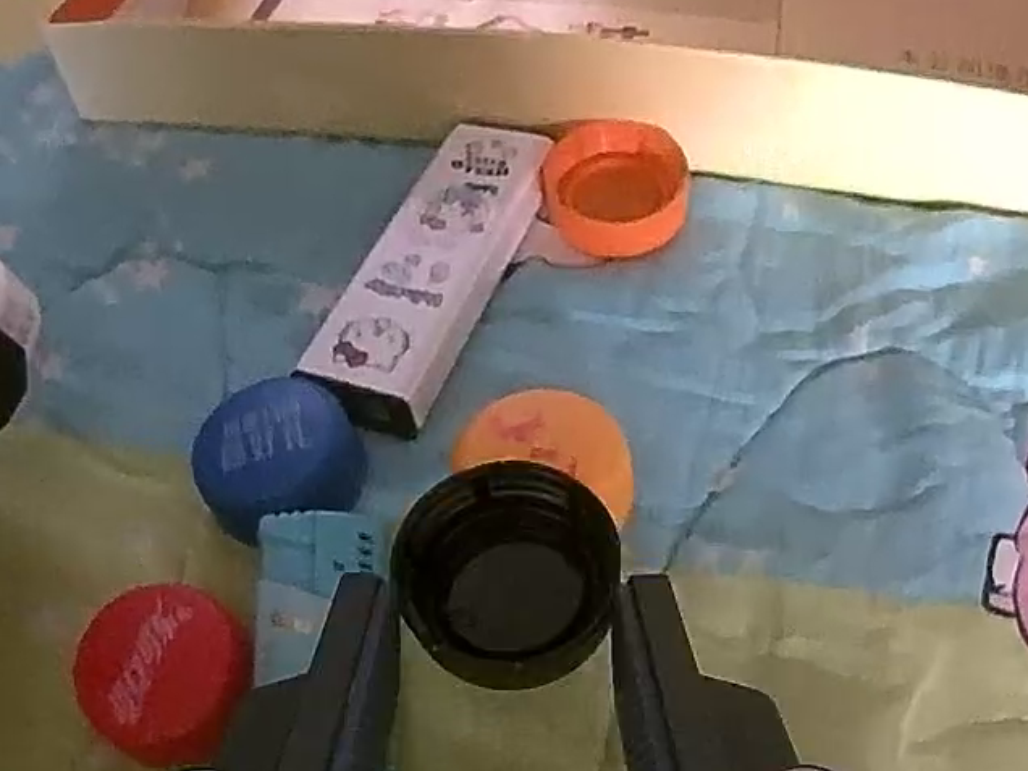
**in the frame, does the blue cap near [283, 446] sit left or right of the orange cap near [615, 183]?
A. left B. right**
A. left

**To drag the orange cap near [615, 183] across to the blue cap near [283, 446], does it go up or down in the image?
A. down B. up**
A. down

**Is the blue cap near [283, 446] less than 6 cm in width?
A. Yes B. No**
A. Yes

